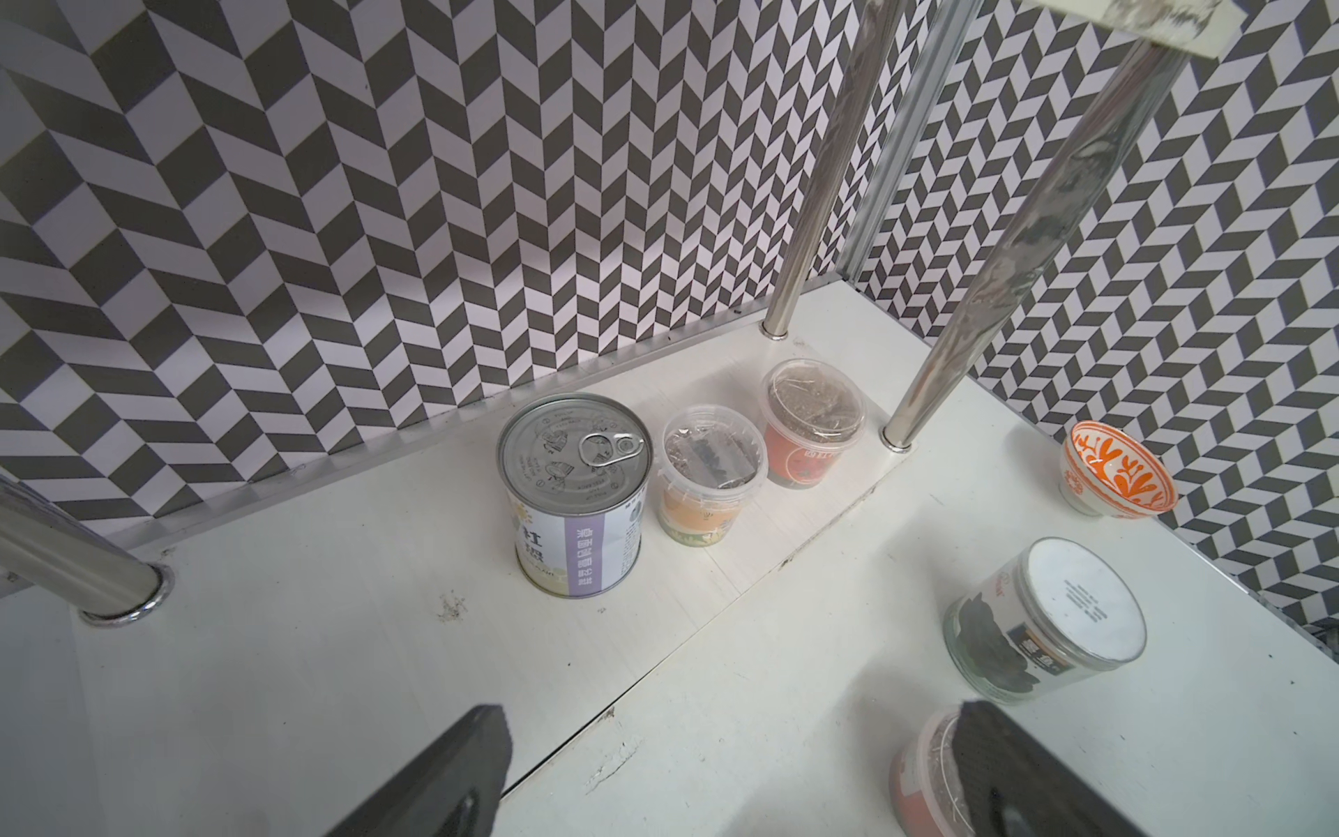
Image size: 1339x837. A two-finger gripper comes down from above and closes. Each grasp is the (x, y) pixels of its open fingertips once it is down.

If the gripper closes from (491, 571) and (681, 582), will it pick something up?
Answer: No

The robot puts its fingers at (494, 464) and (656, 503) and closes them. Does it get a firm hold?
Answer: Yes

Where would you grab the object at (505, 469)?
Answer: [[486, 485], [657, 488]]

